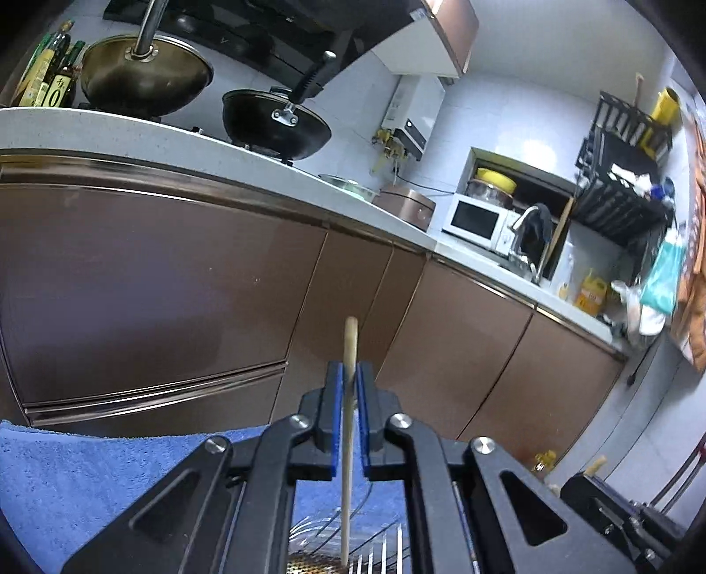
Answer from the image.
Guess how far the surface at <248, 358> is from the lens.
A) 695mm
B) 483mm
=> B
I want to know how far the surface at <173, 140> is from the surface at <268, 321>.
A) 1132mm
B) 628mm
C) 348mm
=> C
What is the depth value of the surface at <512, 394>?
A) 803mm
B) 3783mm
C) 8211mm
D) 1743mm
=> A
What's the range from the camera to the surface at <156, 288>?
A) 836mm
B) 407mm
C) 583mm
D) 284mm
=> D
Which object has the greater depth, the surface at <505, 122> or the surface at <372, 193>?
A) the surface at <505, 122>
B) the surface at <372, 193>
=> A
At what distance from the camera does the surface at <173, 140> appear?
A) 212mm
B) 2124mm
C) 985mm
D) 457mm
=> A
